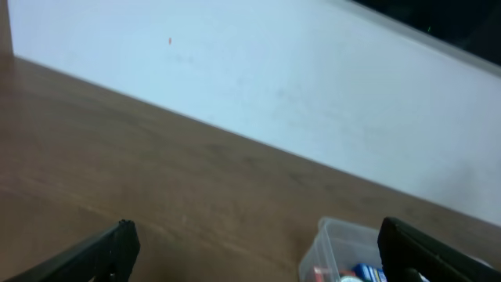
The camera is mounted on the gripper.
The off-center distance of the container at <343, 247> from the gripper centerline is 13.9 cm to the right.
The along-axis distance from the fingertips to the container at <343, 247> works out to 20.6 cm.
